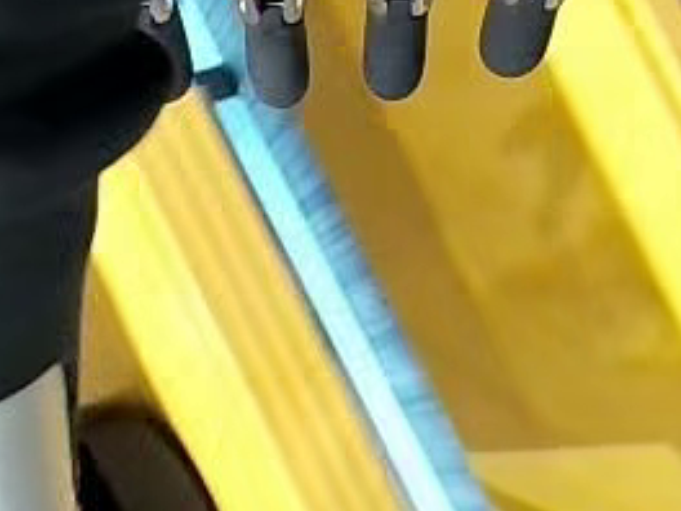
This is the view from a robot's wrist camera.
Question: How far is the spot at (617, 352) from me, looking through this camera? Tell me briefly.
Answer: Roughly 24.9 in.

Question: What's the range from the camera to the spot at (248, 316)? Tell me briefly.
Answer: 12.3 in or so.

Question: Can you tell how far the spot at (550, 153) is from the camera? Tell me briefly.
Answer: 23.4 in, roughly.

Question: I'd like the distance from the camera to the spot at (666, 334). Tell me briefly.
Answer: 22.9 in.

